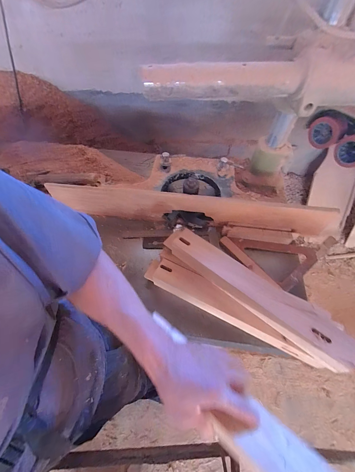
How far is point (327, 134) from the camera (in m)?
0.866
